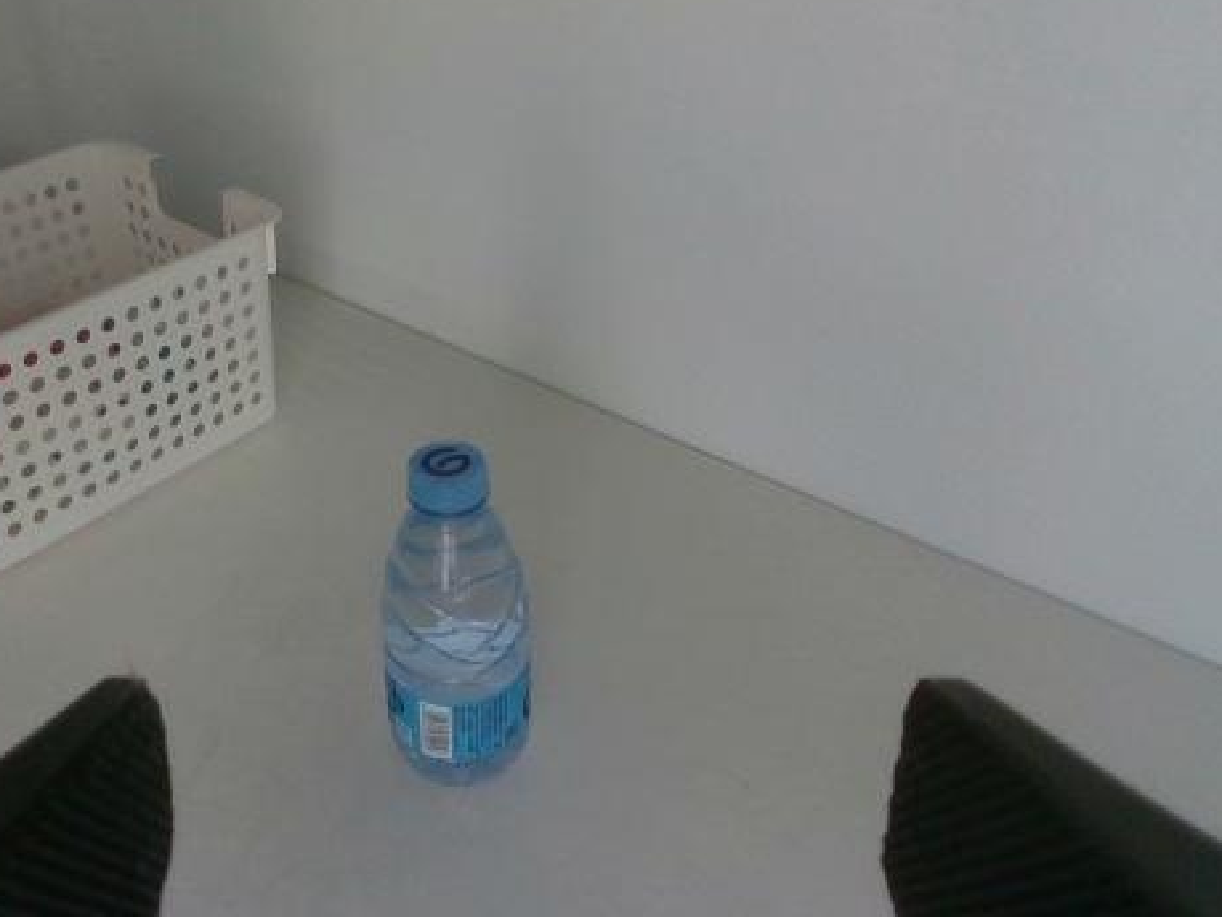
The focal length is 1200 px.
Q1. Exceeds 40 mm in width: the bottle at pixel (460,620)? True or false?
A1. true

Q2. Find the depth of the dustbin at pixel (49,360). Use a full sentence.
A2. The dustbin at pixel (49,360) sits 609 mm from the camera.

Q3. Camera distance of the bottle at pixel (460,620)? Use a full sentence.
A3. Seen from the camera, the bottle at pixel (460,620) lies at a depth of 472 mm.

